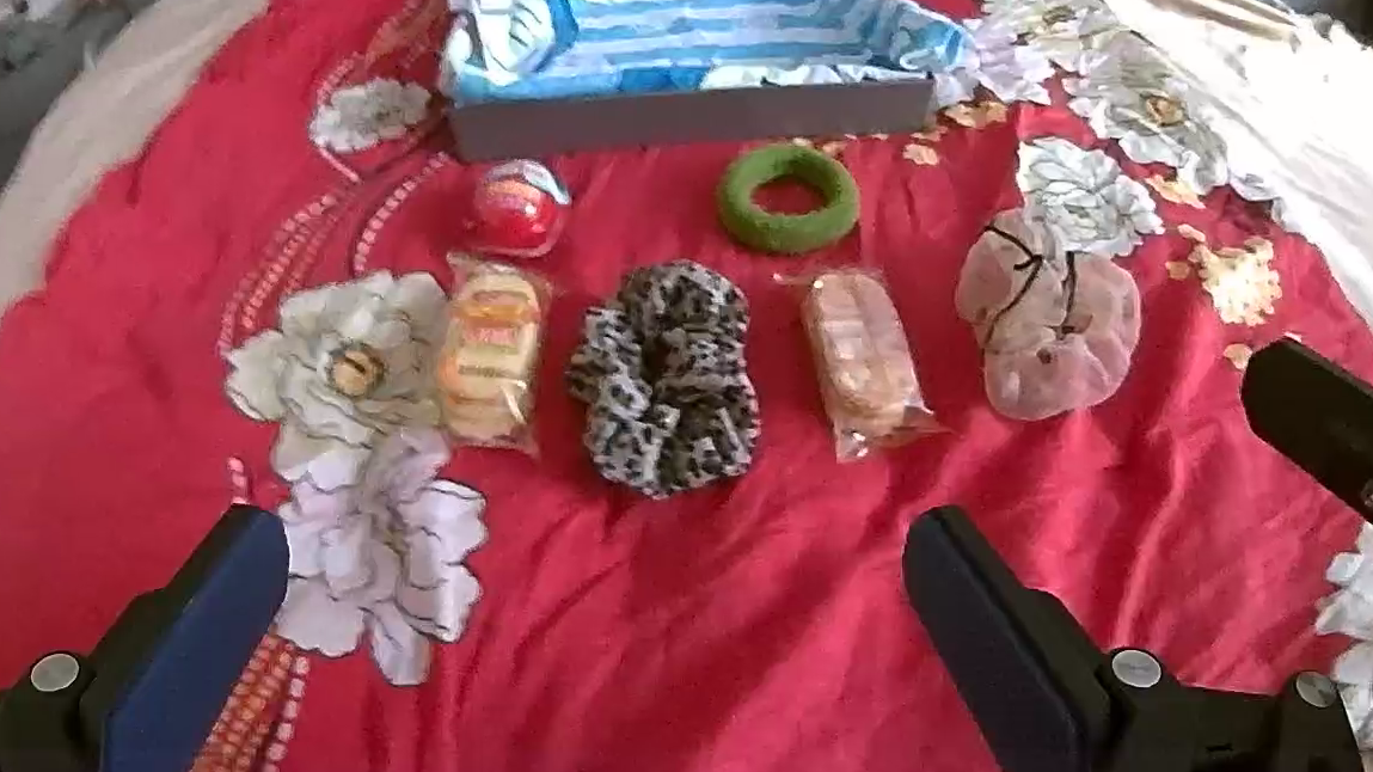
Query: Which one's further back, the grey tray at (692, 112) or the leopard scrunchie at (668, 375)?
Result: The grey tray sits farther back.
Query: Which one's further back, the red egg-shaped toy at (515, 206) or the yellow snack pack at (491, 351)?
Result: The red egg-shaped toy sits farther back.
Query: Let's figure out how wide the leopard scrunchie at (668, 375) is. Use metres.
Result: Maybe 0.074 metres.
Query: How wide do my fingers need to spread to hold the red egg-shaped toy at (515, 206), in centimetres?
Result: The red egg-shaped toy at (515, 206): about 4.8 centimetres.
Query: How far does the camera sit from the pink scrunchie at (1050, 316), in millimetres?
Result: Estimated at 262 millimetres.
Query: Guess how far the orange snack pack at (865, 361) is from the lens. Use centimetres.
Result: Estimated at 28.6 centimetres.
